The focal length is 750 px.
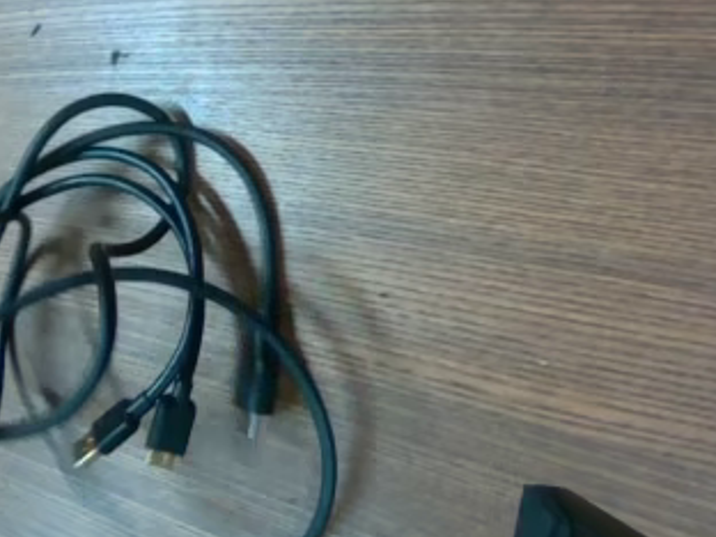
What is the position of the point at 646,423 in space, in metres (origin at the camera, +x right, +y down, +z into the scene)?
(0.086, 0.047, 0.248)

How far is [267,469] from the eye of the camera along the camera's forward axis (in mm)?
296

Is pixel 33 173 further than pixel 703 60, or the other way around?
pixel 33 173

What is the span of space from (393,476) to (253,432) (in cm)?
5.9

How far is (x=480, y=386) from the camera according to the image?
26.5 cm

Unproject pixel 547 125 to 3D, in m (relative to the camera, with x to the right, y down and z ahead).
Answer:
(0.059, -0.047, 0.254)

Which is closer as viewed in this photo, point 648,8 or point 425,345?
point 648,8

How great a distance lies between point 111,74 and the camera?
1.038 ft

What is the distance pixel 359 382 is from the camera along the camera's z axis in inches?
11.06

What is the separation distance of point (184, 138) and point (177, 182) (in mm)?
18

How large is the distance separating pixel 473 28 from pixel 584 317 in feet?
0.335

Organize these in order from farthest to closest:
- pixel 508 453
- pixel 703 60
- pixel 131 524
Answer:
pixel 131 524 → pixel 508 453 → pixel 703 60

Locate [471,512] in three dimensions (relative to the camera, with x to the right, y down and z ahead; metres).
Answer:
(0.037, 0.084, 0.268)

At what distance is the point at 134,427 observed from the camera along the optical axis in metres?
0.313

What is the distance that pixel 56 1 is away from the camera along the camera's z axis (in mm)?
327

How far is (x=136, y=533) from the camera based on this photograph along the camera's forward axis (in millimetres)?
322

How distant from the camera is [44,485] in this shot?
34.1cm

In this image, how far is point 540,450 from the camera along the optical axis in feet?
0.850

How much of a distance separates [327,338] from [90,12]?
0.599ft

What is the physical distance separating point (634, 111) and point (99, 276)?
21.2 cm

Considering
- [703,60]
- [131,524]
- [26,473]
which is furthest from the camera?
[26,473]

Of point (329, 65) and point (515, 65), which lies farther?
point (329, 65)

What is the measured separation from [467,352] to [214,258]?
0.348 ft
